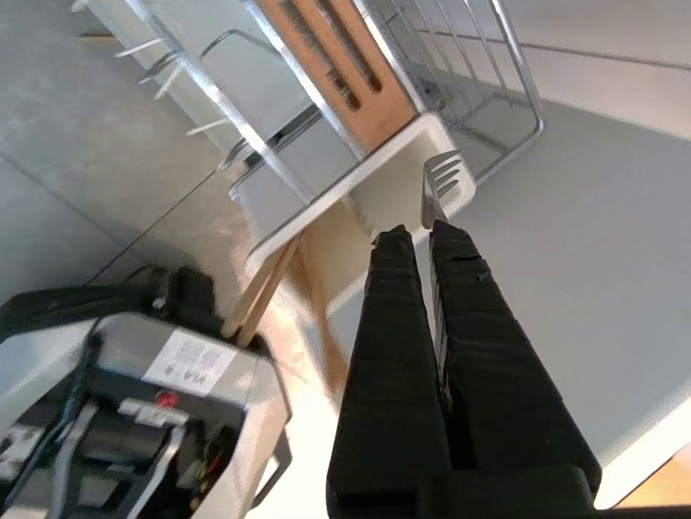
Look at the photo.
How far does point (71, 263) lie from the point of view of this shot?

87.3 centimeters

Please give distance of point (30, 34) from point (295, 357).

72.8 centimeters

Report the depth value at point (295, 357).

108.6 centimeters

